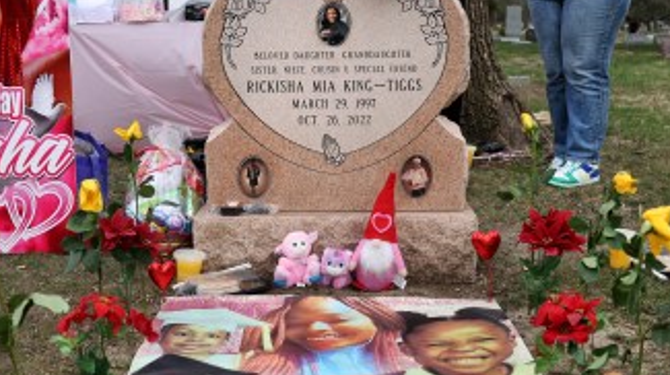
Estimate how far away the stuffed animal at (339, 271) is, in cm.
353.7
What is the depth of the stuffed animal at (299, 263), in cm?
353.3
